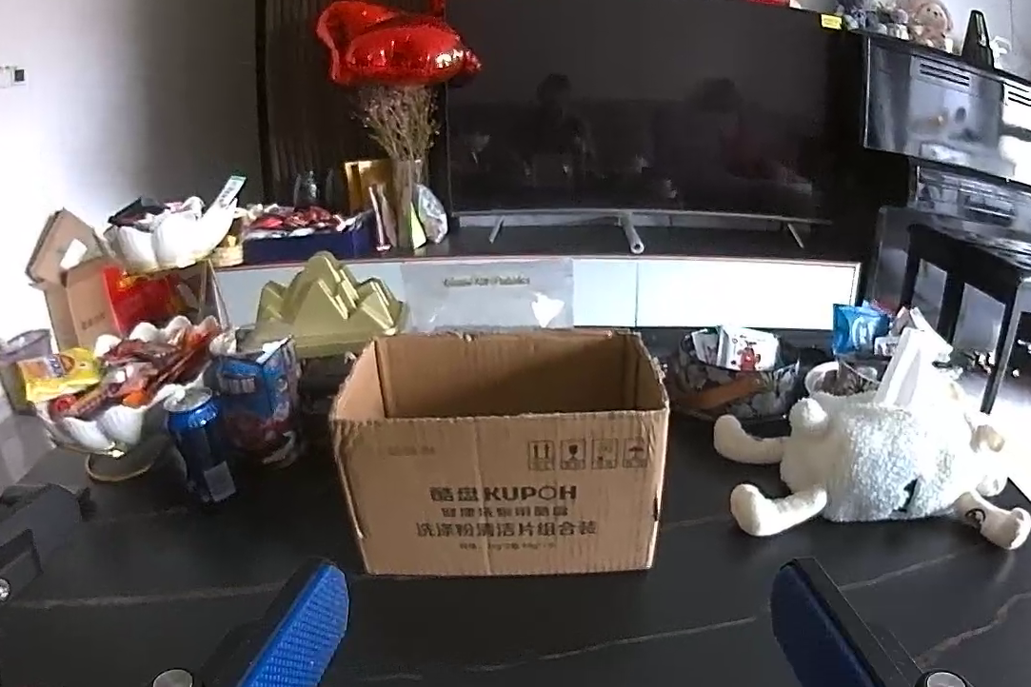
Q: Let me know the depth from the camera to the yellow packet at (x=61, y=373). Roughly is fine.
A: 52 cm
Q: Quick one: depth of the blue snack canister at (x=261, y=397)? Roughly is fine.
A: 55 cm
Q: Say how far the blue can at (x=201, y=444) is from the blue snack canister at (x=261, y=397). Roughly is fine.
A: 8 cm
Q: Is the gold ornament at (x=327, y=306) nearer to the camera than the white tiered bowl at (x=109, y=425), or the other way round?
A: the white tiered bowl
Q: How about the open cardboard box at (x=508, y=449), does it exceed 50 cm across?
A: no
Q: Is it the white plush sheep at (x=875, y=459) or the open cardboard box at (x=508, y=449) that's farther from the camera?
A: the white plush sheep
